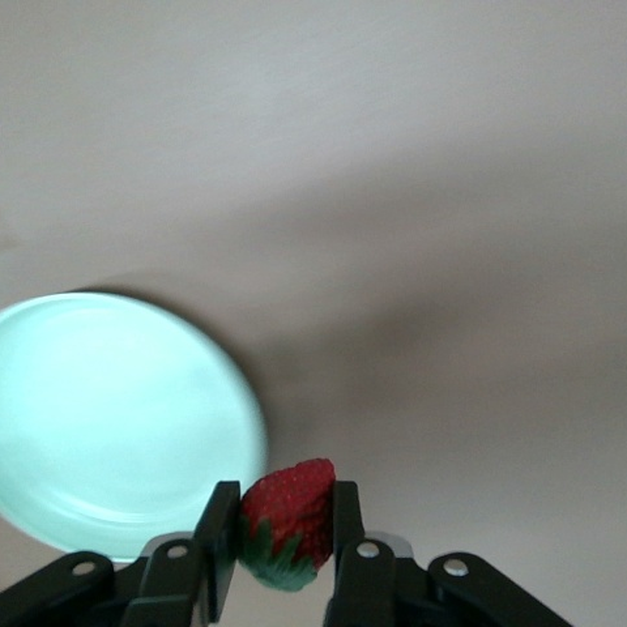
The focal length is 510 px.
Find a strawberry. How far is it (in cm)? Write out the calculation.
Location: (289, 520)
Opposite edges: (281, 589), (287, 468)
Span in pixels = sqrt((287 - 281)^2 + (589 - 468)^2) = 121 px
Actual span ≈ 3.4 cm
Depth = focal length * actual span / span in pixels = 510 * 3.4 / 121 = 14.3 cm
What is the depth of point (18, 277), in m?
0.315
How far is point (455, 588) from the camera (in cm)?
10.2
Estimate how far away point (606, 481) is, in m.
0.345
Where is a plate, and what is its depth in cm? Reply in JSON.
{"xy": [89, 418], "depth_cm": 34.0}
